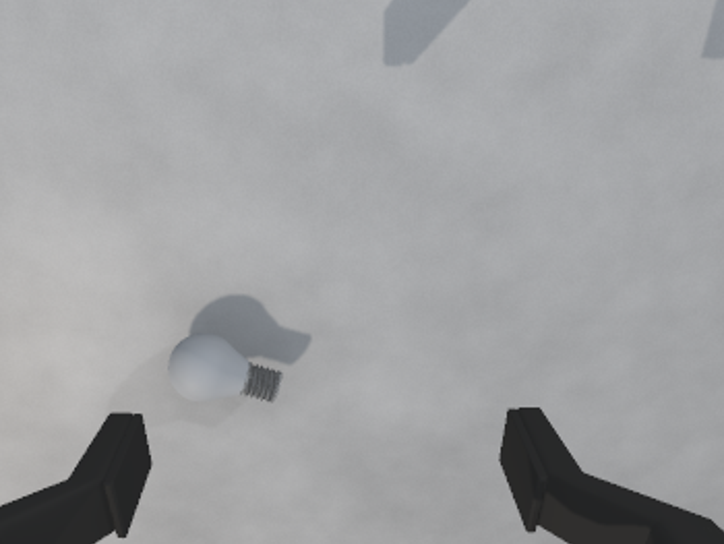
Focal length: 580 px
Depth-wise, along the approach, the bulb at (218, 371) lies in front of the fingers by 77 millimeters.
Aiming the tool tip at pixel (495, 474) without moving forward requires 83 millimeters right and 117 millimeters down.
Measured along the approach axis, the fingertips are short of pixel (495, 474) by 105 millimeters.
